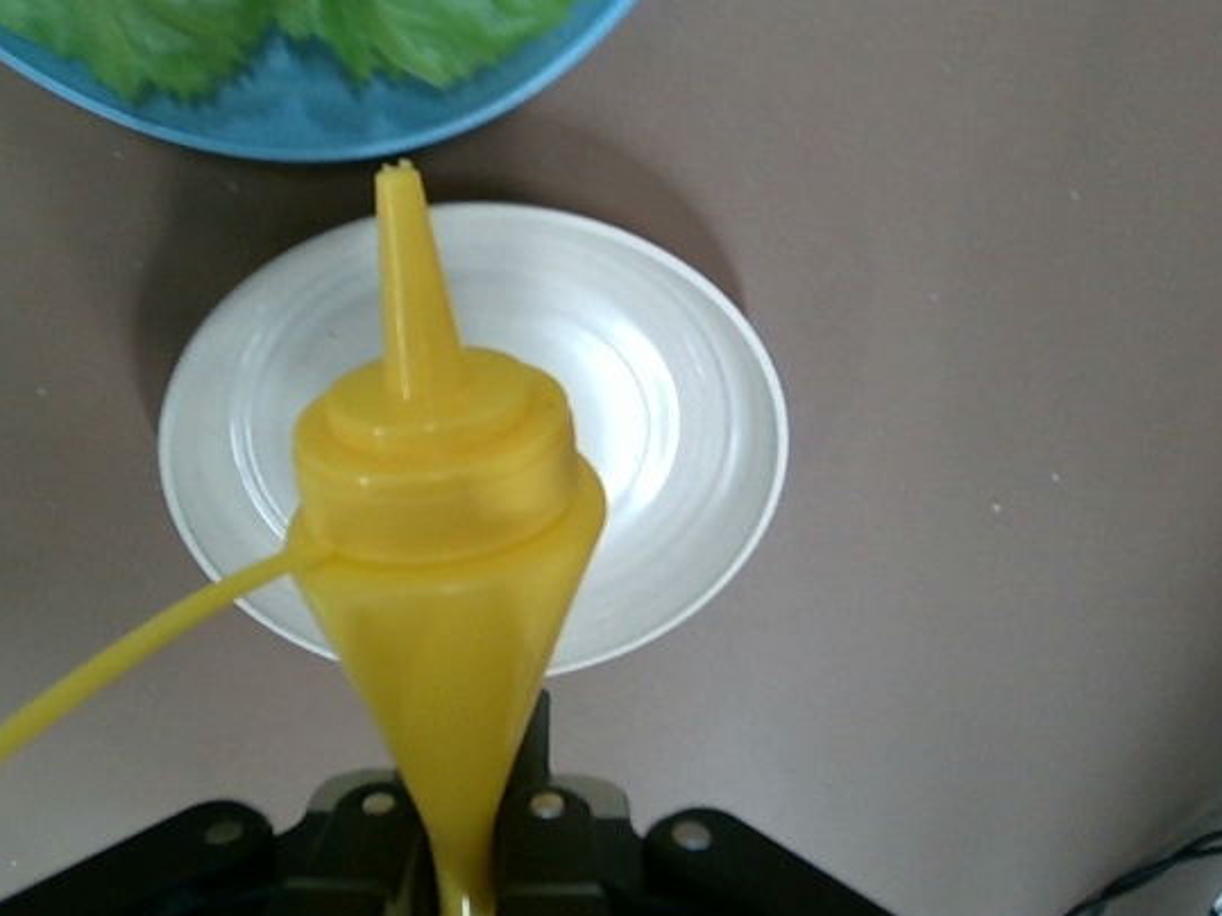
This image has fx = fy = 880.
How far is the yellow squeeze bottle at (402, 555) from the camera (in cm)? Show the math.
Physical size: about 3.7 cm
Endpoints: (291, 527), (570, 598)
Size in pixels = sqrt((570 - 291)^2 + (598 - 527)^2) = 288 px
Depth = focal length * physical size / size in pixels = 880 * 3.7 / 288 = 11.3 cm
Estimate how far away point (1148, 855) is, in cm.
55.7
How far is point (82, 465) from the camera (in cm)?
30.0
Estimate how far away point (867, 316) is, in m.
0.291
